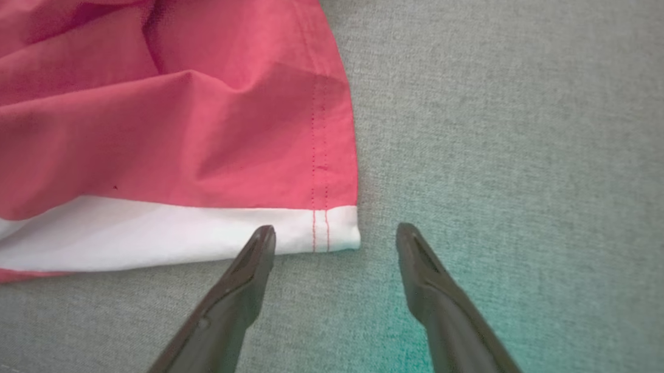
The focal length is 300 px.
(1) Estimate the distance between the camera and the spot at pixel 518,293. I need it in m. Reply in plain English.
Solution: The estimated depth of the spot at pixel 518,293 from the camera is 0.109 metres.
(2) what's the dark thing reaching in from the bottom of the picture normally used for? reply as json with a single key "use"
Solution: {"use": "gripping and picking things up"}
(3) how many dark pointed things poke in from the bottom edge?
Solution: two
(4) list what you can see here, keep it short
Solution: red cloth with a white edge, grey fabric surface, gripper fingers
